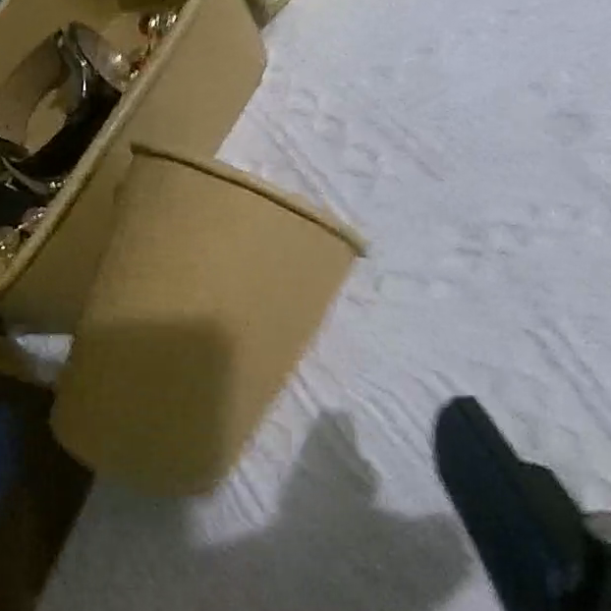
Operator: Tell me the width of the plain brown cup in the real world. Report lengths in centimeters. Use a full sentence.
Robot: A gripper closing on the plain brown cup needs an opening of about 6.2 cm.
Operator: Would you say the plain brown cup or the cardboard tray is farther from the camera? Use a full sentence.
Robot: Of the plain brown cup and the cardboard tray, the more remote from the camera is the cardboard tray.
